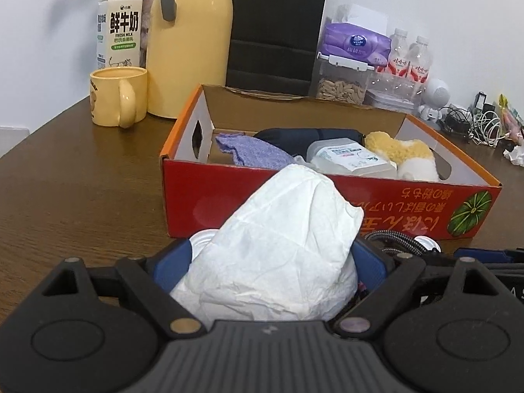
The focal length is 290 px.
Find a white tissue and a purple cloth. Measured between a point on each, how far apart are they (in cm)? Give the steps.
White tissue: at (278, 262), depth ≈ 11.8 cm
Purple cloth: at (248, 151), depth ≈ 26.6 cm
Difference in the image plane ≈ 6.1 cm
Depth difference = 26.6 - 11.8 = 14.8 cm
Straight-line distance = √(difference in the image plane² + depth difference²) = √(6.1² + 14.8²) = 16.0 cm
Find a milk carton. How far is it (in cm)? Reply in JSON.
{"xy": [119, 18], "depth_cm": 41.9}
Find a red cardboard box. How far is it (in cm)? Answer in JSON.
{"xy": [205, 188], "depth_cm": 19.3}
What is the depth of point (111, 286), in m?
0.08
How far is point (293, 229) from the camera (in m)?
0.13
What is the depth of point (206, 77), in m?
0.43
